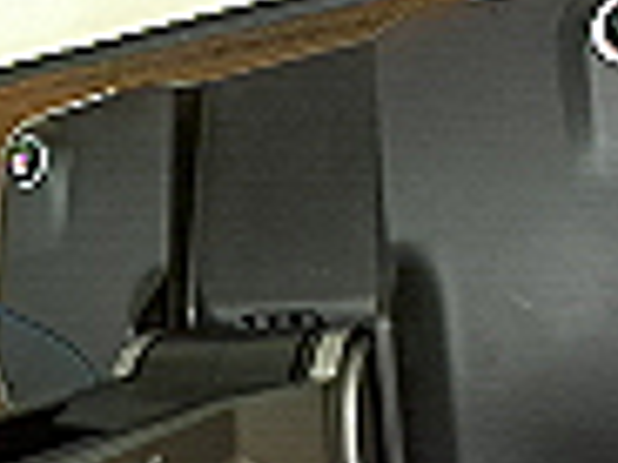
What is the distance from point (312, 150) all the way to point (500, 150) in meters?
0.16

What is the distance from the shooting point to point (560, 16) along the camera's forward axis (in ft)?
1.41

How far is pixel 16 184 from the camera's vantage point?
60.2 cm

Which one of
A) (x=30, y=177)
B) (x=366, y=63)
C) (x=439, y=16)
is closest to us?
(x=439, y=16)

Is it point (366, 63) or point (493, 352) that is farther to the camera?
point (366, 63)

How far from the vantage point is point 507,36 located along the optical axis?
441mm

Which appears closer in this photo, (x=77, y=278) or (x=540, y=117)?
(x=540, y=117)

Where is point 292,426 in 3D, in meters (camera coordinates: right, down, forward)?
(-0.009, 0.101, 0.315)

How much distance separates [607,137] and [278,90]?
0.895ft

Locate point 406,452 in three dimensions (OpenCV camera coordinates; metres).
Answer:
(0.063, 0.146, 0.405)

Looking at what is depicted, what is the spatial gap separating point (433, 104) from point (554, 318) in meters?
0.17

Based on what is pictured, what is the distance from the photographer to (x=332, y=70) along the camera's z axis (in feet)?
1.77

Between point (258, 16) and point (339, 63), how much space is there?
0.33 metres

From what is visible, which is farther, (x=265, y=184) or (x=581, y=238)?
(x=265, y=184)

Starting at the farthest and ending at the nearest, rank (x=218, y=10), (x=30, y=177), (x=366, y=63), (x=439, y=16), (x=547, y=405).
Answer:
(x=218, y=10) > (x=30, y=177) > (x=366, y=63) > (x=439, y=16) > (x=547, y=405)

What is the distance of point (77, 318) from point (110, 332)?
0.144 ft

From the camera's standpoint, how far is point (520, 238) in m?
0.42

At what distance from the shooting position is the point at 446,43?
456 mm

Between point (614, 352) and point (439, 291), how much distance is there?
10.9 cm

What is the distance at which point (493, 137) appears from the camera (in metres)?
0.43

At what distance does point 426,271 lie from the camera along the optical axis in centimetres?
43.1

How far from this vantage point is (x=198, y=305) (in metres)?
0.53

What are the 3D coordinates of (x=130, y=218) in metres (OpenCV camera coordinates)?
(-0.163, -0.012, 0.543)
